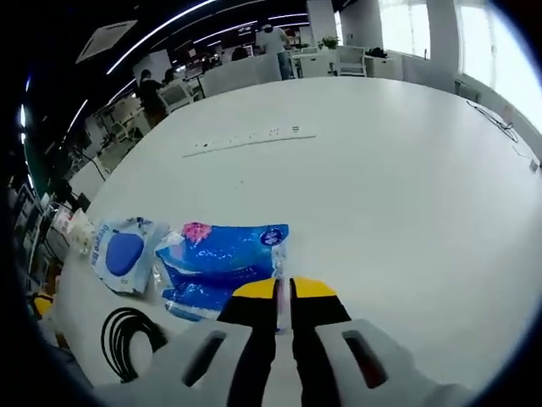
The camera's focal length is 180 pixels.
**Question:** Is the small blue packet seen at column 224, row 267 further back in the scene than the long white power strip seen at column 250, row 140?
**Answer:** No

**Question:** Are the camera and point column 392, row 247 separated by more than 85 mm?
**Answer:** Yes

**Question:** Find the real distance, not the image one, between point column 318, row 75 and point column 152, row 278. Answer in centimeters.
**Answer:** 312.1 cm

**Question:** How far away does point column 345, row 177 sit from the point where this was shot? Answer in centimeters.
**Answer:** 22.7 cm

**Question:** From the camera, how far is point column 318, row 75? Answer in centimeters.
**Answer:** 235.0 cm

